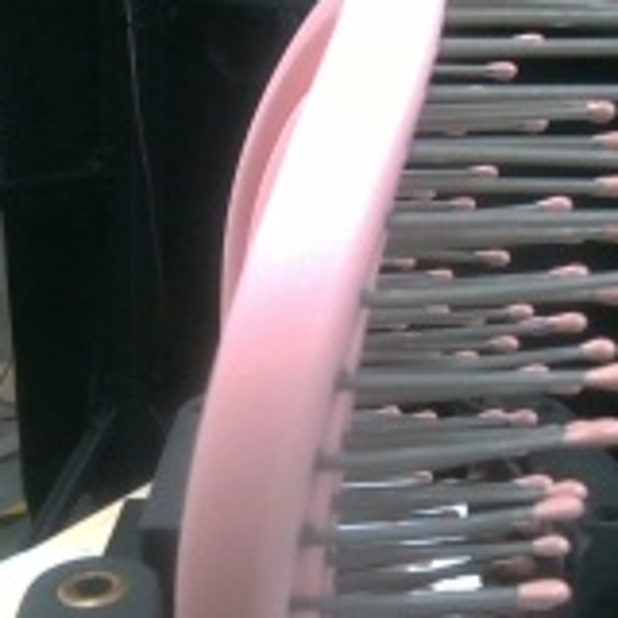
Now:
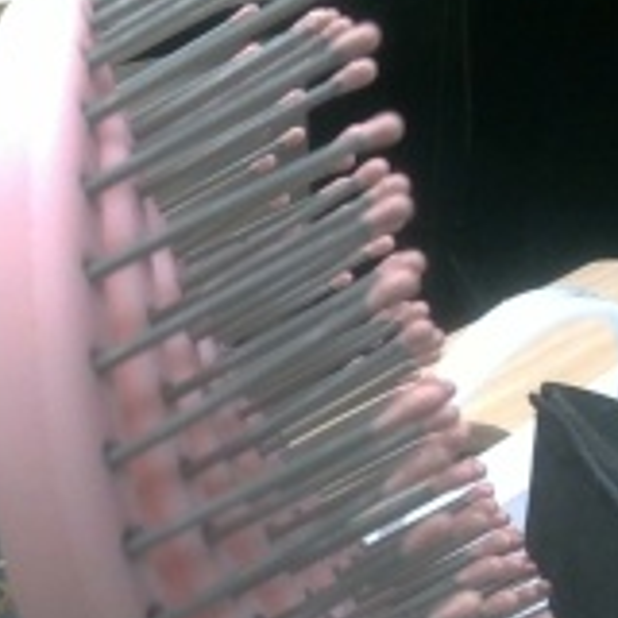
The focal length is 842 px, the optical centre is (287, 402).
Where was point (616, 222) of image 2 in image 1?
hidden
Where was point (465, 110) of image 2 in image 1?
[157, 280]
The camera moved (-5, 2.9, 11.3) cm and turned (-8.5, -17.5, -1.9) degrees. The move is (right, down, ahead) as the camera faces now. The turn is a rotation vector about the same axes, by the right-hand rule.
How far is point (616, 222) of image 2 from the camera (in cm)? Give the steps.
Same point in image 1: hidden, so can't triangulate
Estimated depth ≈ 134.2 cm
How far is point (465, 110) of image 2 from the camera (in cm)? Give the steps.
Same point in image 1: (157, 280)
Lens distortion: small
Corrected for the turn = (157, 280) rotated by (8.5, 17.5, 1.9) degrees = (423, 148)
Disparity in x = 423 − 465 = -42 px
Pixels from centre = 423 − 287 = 136 px
Depth = (focal length × move right − pixels from centre × move ahead) ÷ disparity = (842 × (-5) − 136 × 11.3) ÷ (-42) = (-4210 − 1536.8) ÷ (-42) = -5746.8 ÷ (-42) = 136.8 cm
